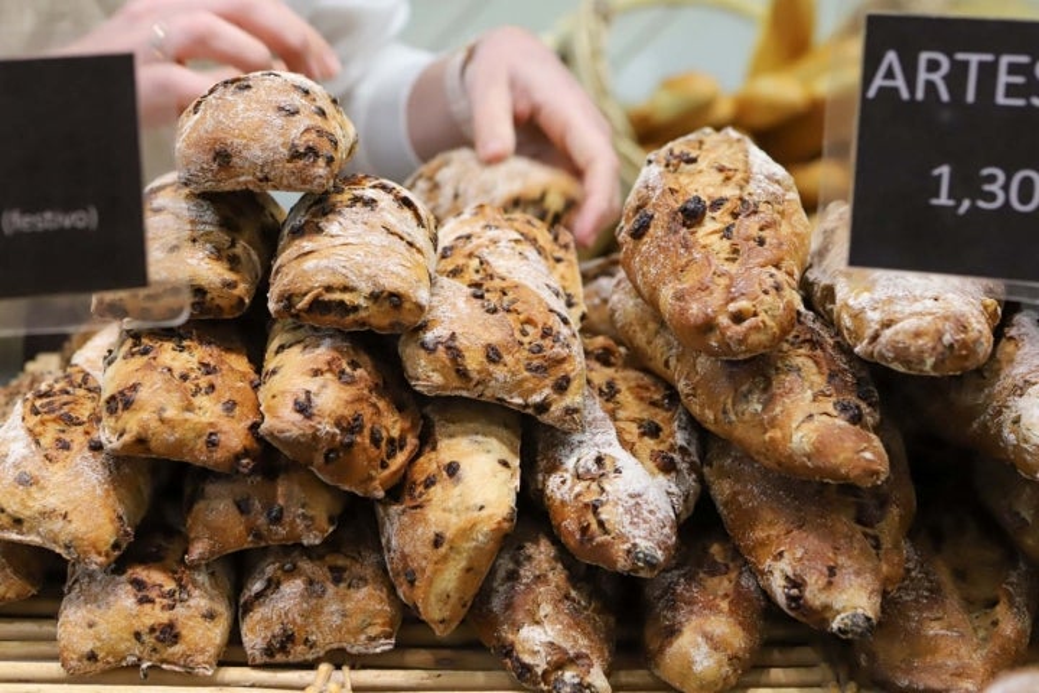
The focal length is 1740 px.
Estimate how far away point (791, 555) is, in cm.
88.2
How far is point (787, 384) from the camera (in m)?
0.88
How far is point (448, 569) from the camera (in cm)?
87.6
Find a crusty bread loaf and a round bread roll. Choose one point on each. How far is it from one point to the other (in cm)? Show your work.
Crusty bread loaf: at (772, 394), depth: about 87.9 cm
Round bread roll: at (264, 136), depth: about 87.1 cm
Difference in the image plane: about 28.7 cm
Depth difference = 87.9 - 87.1 = 0.8 cm
Total distance = sqrt(difference in the image plane^2 + depth difference^2) = sqrt(28.7^2 + 0.8^2) = 28.7 cm
